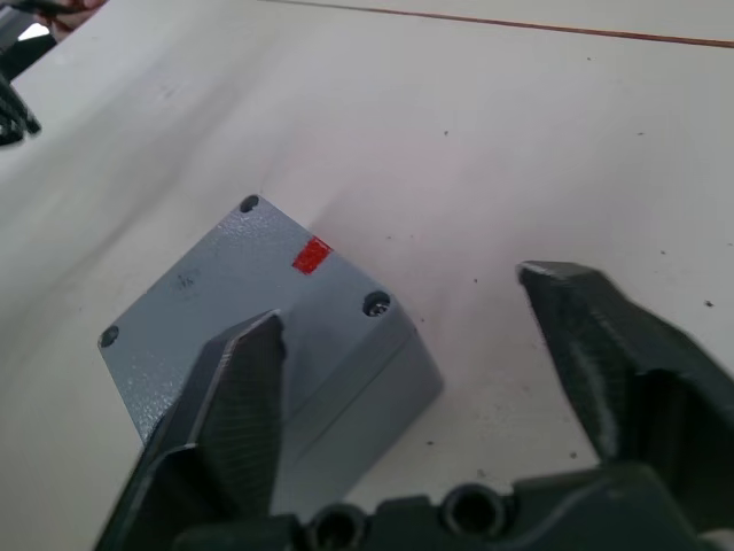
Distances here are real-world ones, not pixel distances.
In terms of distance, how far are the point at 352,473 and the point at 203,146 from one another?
22.1 centimetres

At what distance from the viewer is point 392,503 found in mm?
67

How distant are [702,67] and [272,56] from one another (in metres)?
0.238

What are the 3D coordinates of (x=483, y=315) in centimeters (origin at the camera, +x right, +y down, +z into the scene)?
(3.6, 1.4, 13.9)

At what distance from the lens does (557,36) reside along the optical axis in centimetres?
20.9

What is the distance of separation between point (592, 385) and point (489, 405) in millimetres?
54

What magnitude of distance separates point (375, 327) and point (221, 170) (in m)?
0.187

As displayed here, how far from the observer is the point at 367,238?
17.7cm

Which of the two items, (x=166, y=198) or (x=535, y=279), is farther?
(x=166, y=198)

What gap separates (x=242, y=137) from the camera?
0.851 feet

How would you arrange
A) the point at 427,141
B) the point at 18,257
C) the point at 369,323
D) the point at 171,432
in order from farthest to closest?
1. the point at 18,257
2. the point at 427,141
3. the point at 369,323
4. the point at 171,432

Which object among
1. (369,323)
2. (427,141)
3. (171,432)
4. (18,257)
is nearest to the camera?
(171,432)

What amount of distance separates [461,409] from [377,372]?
0.035 metres

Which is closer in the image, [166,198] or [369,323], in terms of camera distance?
[369,323]

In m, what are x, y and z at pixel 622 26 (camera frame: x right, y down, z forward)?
(0.116, -0.111, 0.202)

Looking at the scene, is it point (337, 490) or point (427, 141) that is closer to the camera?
point (337, 490)

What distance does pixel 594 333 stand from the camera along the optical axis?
0.233ft

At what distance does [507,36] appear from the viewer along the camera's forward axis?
22.0 centimetres

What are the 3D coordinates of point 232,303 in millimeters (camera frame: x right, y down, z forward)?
(-35, 9, 118)

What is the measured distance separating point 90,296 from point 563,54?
0.264 m

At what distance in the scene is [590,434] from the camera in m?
0.075

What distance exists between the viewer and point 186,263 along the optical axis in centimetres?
13.4

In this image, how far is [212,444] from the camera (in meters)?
0.065
